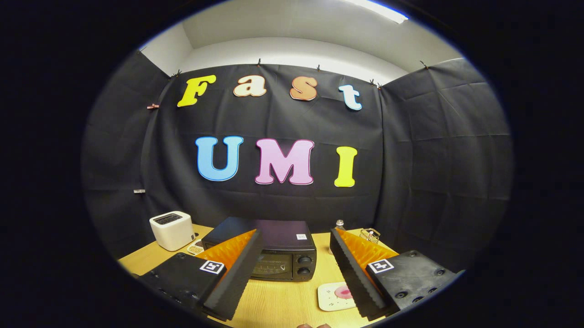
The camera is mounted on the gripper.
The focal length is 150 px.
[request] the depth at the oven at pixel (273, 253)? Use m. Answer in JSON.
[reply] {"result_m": 0.331}
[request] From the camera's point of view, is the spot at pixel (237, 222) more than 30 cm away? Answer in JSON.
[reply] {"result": true}
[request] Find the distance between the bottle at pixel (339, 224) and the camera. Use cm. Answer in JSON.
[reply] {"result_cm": 56.1}
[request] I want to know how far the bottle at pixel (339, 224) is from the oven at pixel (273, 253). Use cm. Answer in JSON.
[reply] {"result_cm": 33.1}
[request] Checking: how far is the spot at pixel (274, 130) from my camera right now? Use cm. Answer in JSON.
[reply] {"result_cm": 93.1}
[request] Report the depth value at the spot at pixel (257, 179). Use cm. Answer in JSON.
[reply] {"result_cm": 89.8}
